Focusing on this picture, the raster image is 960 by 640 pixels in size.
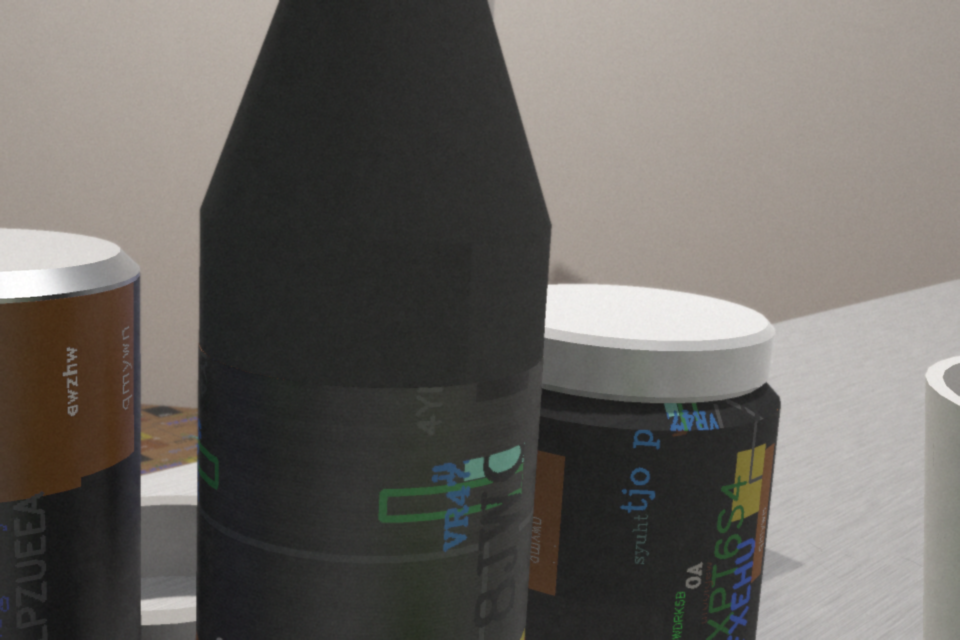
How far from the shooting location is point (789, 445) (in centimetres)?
56.6

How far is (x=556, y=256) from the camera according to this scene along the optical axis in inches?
125.21

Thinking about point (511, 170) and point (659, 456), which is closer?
point (511, 170)

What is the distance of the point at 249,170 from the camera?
19.0 cm

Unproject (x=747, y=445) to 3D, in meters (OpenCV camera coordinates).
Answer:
(0.064, 0.030, 0.292)

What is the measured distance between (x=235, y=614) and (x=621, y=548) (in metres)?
0.11

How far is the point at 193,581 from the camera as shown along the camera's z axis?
38.6 centimetres

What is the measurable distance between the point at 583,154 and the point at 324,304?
298.1 centimetres

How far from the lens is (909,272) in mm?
3107

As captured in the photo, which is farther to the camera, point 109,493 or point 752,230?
point 752,230

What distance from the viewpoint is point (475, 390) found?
0.19 meters

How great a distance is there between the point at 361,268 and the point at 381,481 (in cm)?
3.4

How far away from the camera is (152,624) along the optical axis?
0.996 ft

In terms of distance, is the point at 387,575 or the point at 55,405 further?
the point at 55,405

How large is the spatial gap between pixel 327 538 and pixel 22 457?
0.240ft

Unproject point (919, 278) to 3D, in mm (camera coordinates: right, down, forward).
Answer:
(1114, -105, 3108)

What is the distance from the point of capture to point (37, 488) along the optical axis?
9.16 inches

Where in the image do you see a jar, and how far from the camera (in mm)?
[651,467], 282 mm
